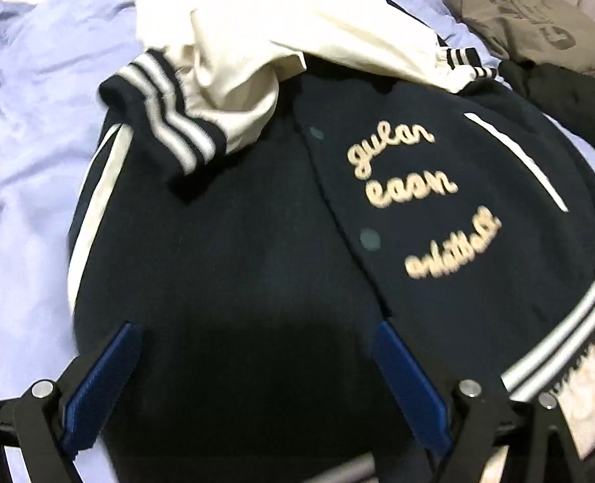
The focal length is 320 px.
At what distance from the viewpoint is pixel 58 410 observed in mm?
56

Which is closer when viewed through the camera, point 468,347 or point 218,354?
point 218,354

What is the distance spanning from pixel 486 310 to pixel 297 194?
0.531ft

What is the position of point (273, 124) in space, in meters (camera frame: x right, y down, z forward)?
(-0.018, -0.100, 0.257)

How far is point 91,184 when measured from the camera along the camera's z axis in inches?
6.02

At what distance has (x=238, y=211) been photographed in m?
0.194

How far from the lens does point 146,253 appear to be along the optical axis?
0.154 meters

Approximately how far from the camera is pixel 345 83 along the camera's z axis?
1.004 feet

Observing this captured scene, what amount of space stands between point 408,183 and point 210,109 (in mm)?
156

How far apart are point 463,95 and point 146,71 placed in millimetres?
361

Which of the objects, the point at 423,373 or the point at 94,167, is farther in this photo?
the point at 94,167

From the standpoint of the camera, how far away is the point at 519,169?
235 mm

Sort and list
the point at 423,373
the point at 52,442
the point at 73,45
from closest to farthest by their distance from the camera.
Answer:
the point at 52,442
the point at 423,373
the point at 73,45

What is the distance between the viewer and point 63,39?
286 mm

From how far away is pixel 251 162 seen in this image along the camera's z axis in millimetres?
223

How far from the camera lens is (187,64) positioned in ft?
0.609

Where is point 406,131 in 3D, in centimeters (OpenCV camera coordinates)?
(9.7, -9.4, 25.2)

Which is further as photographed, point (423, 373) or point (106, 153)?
point (106, 153)

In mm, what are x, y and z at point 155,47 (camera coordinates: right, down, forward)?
(-95, -139, 175)

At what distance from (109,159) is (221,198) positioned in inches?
2.95

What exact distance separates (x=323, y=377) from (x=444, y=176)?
0.184 m

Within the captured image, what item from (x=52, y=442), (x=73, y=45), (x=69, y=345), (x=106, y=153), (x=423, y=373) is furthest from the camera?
(x=73, y=45)

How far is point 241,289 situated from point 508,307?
196 mm
